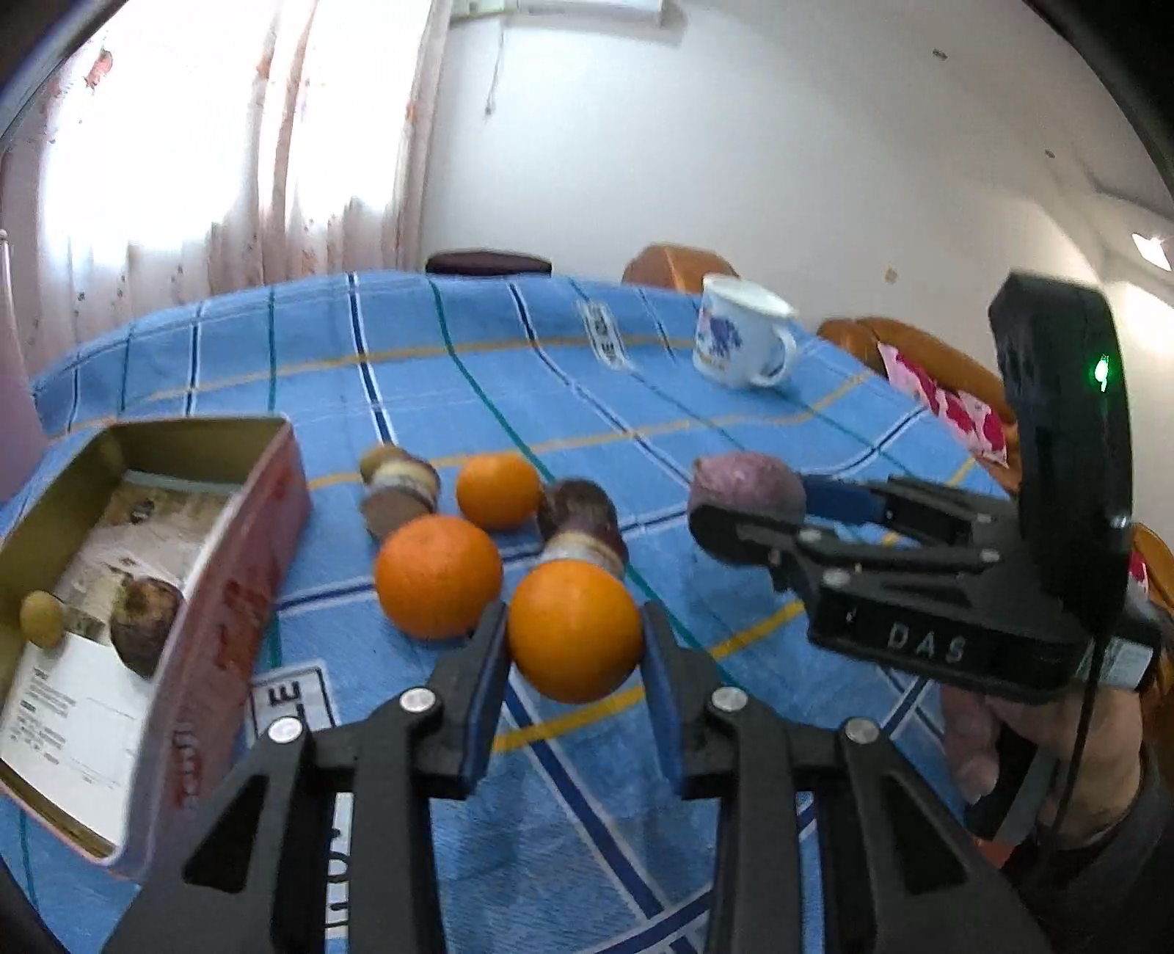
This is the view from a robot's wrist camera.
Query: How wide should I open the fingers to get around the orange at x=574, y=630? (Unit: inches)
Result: 1.4 inches
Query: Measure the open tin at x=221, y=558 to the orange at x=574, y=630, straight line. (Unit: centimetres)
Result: 11.7 centimetres
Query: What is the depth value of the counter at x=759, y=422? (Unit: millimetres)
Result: 361 millimetres
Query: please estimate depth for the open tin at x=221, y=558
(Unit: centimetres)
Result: 11.3 centimetres
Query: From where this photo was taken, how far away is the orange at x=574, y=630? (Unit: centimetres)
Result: 9.9 centimetres
